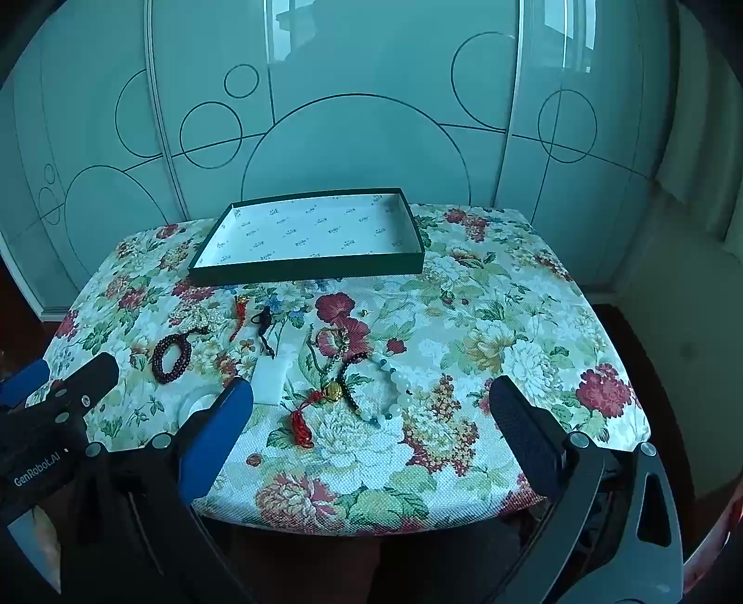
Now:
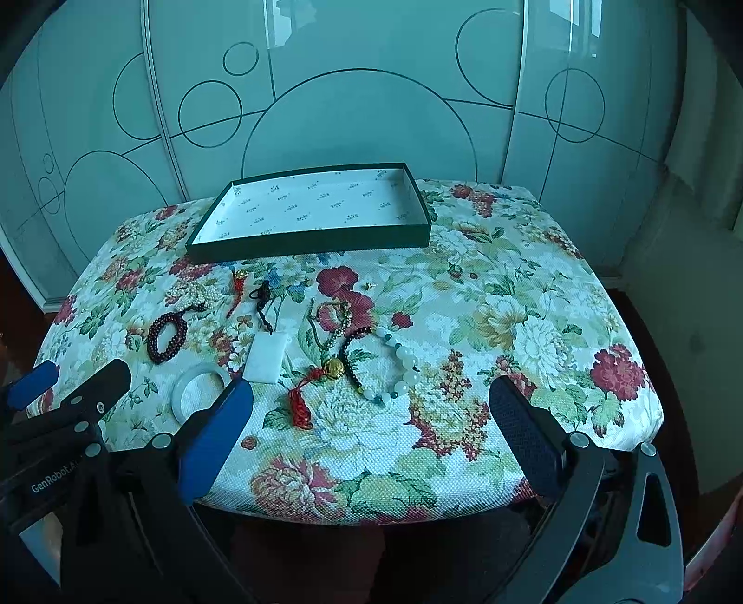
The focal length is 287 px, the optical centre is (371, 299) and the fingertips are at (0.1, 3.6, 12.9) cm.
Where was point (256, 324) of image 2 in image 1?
[258, 348]
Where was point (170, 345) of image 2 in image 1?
[175, 366]
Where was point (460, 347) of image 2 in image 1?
[451, 371]
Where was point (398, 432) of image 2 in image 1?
[392, 450]
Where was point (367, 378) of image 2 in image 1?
[363, 401]
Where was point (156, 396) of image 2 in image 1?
[162, 414]
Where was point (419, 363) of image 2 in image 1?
[411, 387]
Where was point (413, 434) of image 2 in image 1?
[407, 452]
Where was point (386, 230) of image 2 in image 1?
[381, 258]
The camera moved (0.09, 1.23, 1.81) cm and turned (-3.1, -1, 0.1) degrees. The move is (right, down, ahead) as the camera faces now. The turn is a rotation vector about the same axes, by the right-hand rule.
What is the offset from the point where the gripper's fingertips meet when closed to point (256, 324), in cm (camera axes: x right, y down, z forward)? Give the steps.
Same point in image 1: (258, 348)
Lens distortion: small
Without the rotation = (258, 348) rotated by (3.1, 1, -0.1) degrees = (265, 332)
Disparity in x = 265 - 256 = 9 px, too small to triangulate
Depth ~ 28.5 cm
Right of the camera ~ -12.2 cm
Down from the camera ~ 2.5 cm
Offset = (right, down, depth) - fingertips = (-12.2, 2.5, 28.5) - (0.1, 3.6, 12.9) = (-12.3, -1.1, 15.6) cm
Between the fingers? no
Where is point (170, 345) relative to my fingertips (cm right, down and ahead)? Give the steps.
Same point in image 1: (175, 366)
Lens distortion: large, but it has little effect on this depth
Without the rotation = (175, 366) rotated by (3.1, 1, -0.1) degrees = (184, 349)
Disparity in x = 184 - 170 = 14 px
Pixels from centre = 184 - 371 = -187 px
Depth = (focal length * move right - pixels from centre * move ahead) / disparity = (287 * 0.09 - (-187) * 1.81) / 14 = (25.83 - (-338.47)) / 14 = 364.3 / 14 = 26.0 cm
Right of the camera ~ -22.5 cm
Down from the camera ~ 5.1 cm
Offset = (right, down, depth) - fingertips = (-22.5, 5.1, 26.0) - (0.1, 3.6, 12.9) = (-22.6, 1.5, 13.1) cm
Between the fingers? no
